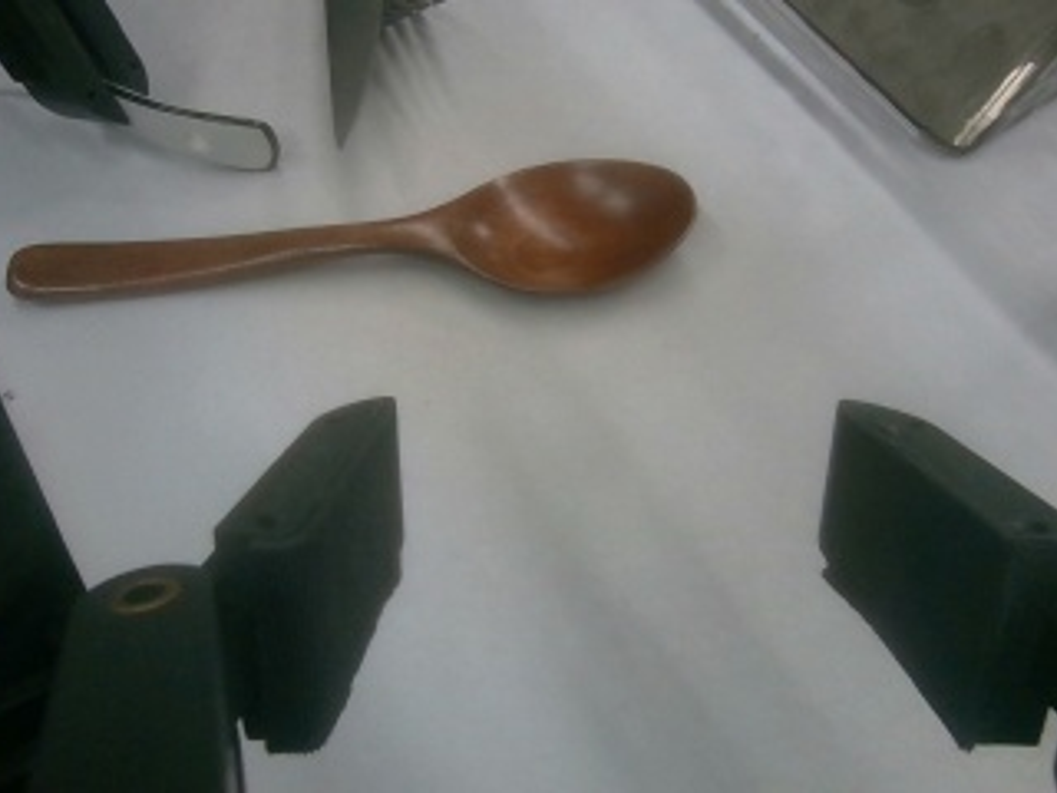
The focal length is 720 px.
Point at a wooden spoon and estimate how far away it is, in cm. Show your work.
Position in the image: (569, 223)
Opposite edges: (7, 278), (691, 216)
Apparent span = √((691 - 7)² + (278 - 216)²) = 687 px
Real span ≈ 18.1 cm
Distance from the camera = focal length × real span / apparent span = 720 × 18.1 / 687 = 19.0 cm
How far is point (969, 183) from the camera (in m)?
0.220
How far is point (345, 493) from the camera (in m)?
0.075
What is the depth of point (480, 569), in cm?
17.3
